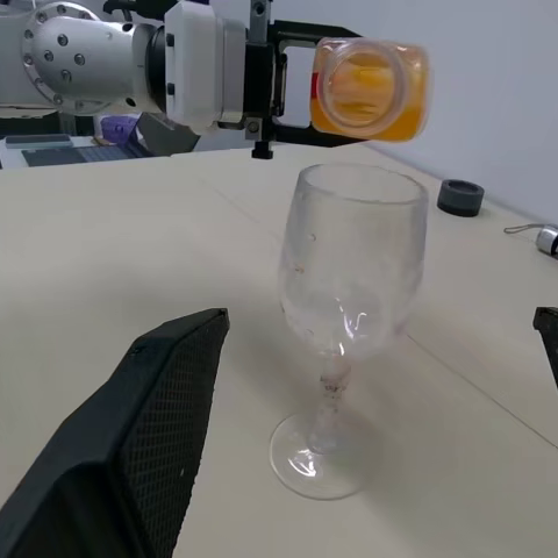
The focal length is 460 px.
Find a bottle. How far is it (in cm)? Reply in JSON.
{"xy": [369, 86], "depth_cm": 21.4}
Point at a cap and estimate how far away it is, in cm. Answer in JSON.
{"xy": [462, 197], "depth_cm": 67.0}
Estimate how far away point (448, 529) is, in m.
0.254
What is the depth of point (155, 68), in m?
0.252
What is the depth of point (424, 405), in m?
0.335
